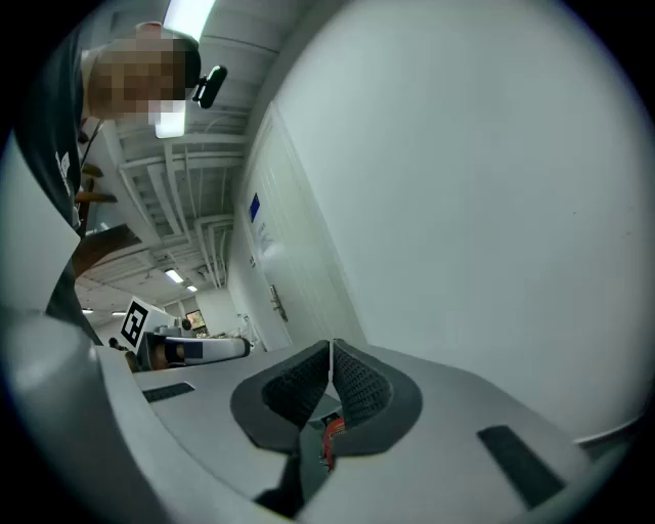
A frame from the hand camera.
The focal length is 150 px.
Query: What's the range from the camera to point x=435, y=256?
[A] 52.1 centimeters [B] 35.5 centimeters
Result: B
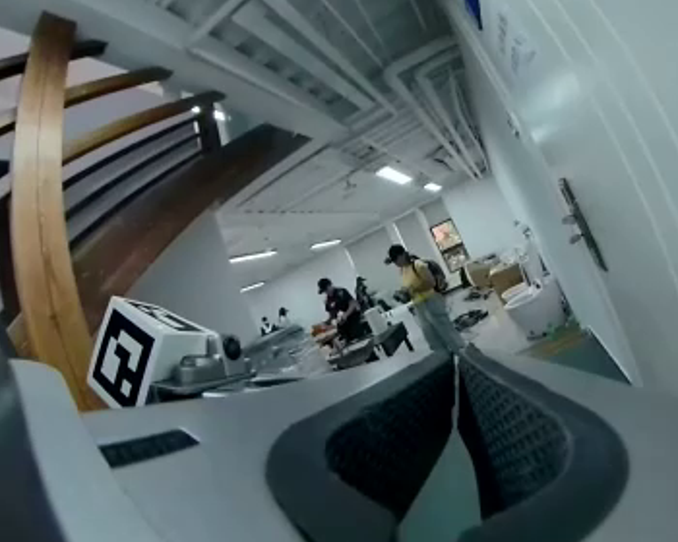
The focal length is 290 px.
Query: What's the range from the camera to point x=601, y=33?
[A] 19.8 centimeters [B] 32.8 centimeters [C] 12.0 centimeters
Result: A
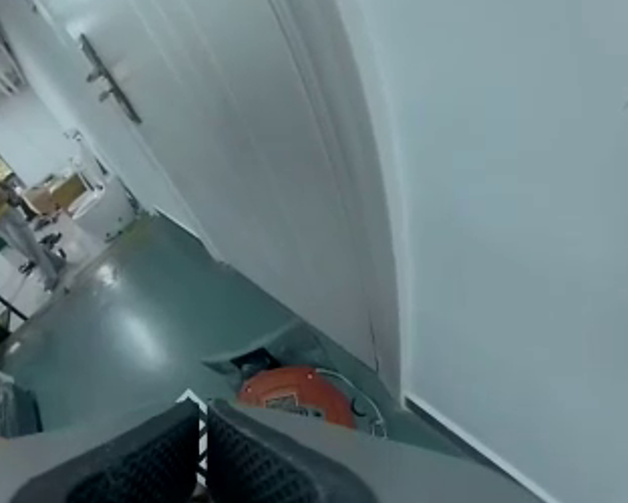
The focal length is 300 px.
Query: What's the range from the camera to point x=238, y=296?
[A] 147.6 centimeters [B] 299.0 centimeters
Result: A
